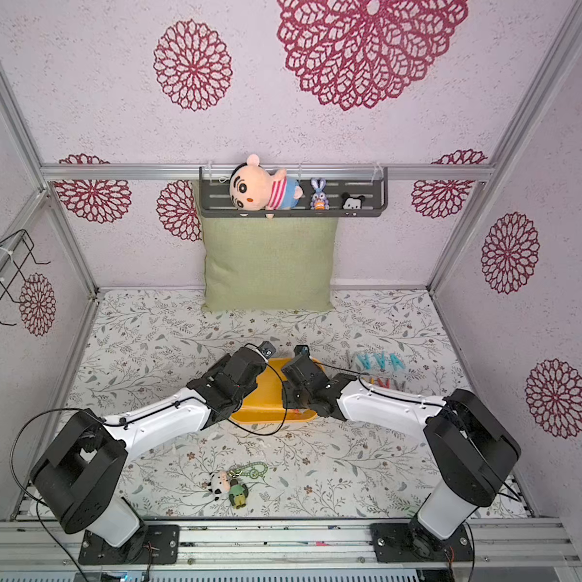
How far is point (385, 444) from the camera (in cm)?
90.0
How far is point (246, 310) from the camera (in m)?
1.19
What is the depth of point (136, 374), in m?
1.03
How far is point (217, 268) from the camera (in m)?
1.08
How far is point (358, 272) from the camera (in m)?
1.26
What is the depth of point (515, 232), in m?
0.92
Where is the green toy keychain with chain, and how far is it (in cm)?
(238, 492), 80.8 cm
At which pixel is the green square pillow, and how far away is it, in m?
(254, 263), 1.031 m
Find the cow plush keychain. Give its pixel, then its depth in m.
(218, 484), 0.815 m
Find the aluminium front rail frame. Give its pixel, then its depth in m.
(507, 543), 0.771 m
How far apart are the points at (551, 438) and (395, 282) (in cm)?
64.0
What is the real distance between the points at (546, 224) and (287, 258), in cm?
60.1
